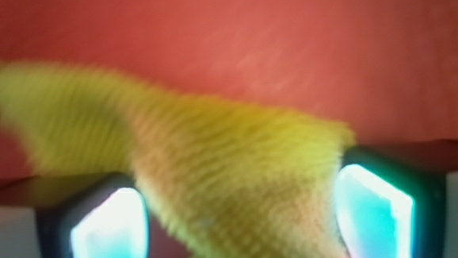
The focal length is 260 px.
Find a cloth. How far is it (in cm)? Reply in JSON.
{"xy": [230, 179], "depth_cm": 8.0}
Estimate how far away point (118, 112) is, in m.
0.080
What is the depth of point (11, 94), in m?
0.084
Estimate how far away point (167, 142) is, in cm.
8.0
